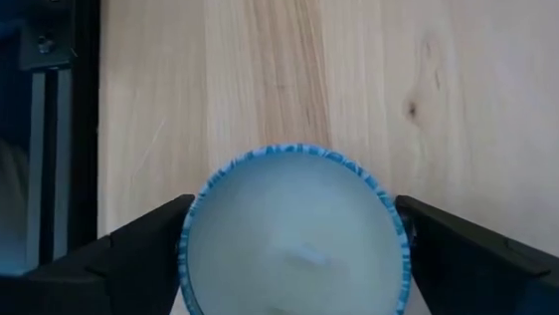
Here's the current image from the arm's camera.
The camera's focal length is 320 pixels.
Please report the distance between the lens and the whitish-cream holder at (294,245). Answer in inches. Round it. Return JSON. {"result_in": 4}
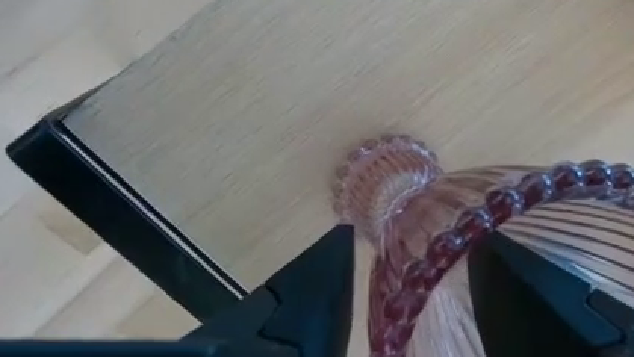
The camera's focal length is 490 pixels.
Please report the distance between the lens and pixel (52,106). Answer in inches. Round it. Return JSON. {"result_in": 11}
